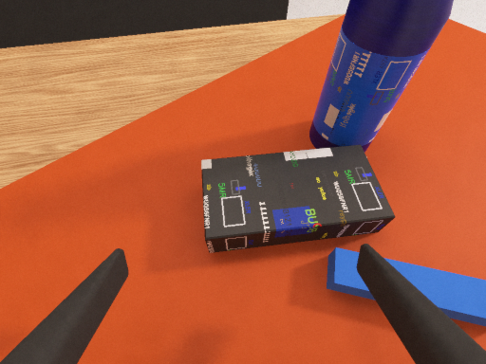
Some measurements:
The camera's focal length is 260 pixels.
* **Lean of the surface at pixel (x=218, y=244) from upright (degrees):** 0°
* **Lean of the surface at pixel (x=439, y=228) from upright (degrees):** 90°
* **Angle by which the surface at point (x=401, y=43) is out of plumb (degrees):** 0°
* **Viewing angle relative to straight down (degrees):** 33°
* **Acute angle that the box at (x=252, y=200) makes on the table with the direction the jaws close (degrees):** 6°
